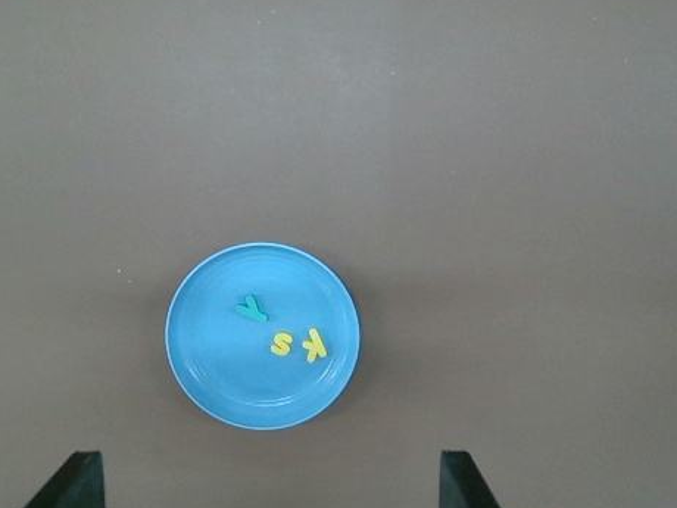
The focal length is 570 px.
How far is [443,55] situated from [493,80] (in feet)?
0.186

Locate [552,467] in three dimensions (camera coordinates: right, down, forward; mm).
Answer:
(238, 238, 649)

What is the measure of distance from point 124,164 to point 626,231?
1.725 feet

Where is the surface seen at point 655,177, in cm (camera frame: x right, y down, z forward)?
(32.8, -7.9, 60.4)

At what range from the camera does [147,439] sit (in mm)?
616

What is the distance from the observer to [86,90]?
21.84 inches

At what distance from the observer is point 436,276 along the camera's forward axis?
60.6cm

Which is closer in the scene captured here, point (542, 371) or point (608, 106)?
point (608, 106)

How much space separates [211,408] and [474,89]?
42.5 cm

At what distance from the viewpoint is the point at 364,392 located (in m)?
0.621

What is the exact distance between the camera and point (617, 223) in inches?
24.00

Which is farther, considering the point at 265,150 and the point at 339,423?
the point at 339,423

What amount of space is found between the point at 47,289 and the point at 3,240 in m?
0.067

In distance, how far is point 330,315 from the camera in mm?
598

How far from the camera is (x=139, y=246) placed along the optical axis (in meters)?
0.582

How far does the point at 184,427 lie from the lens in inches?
24.25

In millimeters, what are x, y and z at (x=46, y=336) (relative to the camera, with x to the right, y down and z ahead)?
(-311, 88, 591)

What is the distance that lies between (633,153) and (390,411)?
370 mm

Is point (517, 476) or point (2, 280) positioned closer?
point (2, 280)

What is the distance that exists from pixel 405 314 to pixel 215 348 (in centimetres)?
20.4

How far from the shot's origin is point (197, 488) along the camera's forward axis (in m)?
0.628
